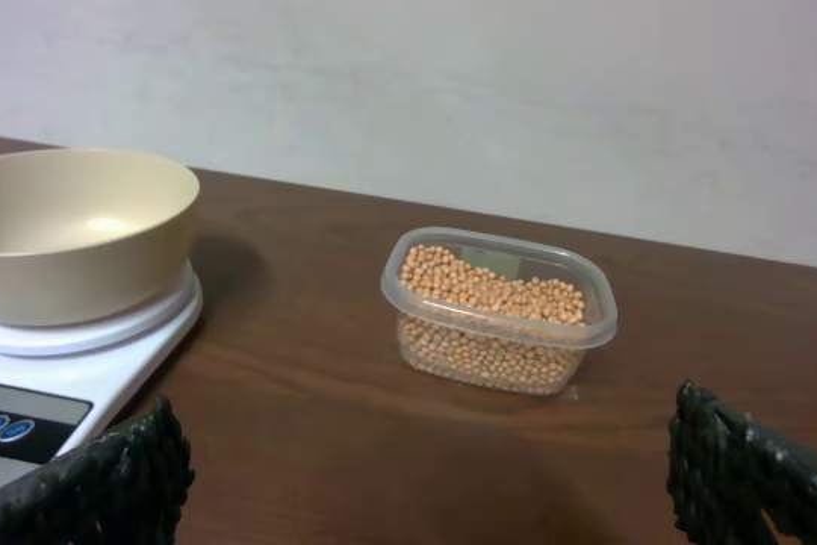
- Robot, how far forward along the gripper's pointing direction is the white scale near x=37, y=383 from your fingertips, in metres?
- About 0.153 metres.
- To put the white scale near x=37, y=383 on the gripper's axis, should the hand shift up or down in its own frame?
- Down.
